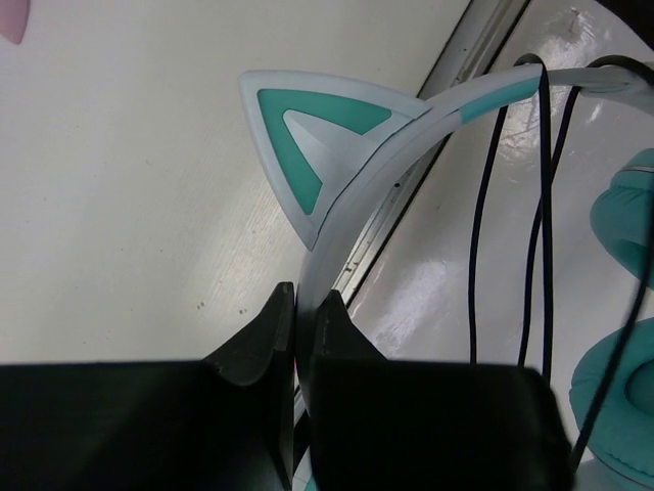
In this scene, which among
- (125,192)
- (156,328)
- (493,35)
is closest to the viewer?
(493,35)

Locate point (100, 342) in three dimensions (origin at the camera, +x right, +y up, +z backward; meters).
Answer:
(-0.232, -0.095, -0.408)

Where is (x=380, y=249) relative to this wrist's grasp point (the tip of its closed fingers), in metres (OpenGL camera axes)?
(0.056, 0.017, -0.227)

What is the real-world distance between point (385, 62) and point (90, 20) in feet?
0.851

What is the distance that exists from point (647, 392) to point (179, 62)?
1.277ft

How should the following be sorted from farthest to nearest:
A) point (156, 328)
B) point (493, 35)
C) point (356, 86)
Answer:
point (156, 328) → point (493, 35) → point (356, 86)

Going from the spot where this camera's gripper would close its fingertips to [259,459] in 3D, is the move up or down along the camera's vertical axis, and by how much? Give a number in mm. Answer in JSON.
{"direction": "down", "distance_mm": 19}

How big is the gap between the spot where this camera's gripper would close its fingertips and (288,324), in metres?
0.047

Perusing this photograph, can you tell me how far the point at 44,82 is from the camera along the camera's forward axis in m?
0.358

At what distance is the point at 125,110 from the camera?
0.360 metres

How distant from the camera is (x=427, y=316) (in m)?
0.379

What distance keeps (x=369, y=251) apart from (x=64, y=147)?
0.982 ft

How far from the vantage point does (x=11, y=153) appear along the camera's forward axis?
373 millimetres

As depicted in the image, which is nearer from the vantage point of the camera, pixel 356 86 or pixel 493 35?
pixel 356 86

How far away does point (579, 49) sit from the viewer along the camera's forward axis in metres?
0.326

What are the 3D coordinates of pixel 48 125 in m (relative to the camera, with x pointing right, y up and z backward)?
(-0.257, 0.114, -0.366)

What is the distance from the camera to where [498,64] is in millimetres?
335

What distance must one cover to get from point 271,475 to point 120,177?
1.192ft

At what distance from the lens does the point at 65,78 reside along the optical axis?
35.7cm

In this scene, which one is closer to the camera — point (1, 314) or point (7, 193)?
point (7, 193)

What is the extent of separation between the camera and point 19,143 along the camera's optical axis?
371 millimetres

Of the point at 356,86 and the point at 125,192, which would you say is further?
the point at 125,192

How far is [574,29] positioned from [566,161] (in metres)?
0.105

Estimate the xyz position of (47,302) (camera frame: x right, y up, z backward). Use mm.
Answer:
(-283, -54, -402)

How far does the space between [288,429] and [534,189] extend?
0.336 m

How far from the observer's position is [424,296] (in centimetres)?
37.5

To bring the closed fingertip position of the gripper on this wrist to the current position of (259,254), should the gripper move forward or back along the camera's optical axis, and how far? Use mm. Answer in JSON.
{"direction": "forward", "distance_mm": 232}
